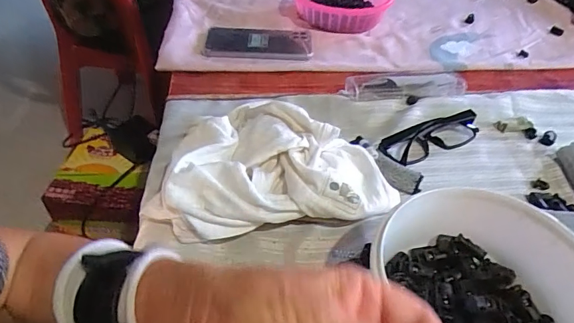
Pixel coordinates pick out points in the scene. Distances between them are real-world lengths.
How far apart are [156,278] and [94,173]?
26.63 inches

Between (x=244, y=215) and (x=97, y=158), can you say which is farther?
(x=97, y=158)

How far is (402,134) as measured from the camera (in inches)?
19.16

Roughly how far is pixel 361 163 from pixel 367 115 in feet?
0.363

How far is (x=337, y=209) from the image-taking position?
1.244ft

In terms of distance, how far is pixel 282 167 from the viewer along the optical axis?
39.9cm

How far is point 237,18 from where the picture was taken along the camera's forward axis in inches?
30.34

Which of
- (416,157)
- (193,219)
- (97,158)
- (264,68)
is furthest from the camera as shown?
(97,158)

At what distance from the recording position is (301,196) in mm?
378

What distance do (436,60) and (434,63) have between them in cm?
1.6

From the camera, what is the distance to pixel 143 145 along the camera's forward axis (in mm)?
1016

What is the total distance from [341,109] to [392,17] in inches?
15.22

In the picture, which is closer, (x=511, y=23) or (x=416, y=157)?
(x=416, y=157)

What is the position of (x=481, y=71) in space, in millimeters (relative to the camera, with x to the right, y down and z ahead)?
(305, -141, 655)

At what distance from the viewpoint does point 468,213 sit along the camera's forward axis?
35.7cm

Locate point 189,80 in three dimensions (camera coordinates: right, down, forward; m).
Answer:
(-0.147, -0.122, 0.630)

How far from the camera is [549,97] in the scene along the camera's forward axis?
0.597m

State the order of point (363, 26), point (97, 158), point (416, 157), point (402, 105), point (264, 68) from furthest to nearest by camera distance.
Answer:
point (97, 158) → point (363, 26) → point (264, 68) → point (402, 105) → point (416, 157)

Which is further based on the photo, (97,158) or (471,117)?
(97,158)

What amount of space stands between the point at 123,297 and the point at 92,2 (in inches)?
28.07

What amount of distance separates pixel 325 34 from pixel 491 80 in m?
0.274

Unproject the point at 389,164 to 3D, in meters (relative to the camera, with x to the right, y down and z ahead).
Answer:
(0.113, 0.003, 0.460)

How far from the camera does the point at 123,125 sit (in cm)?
104.5
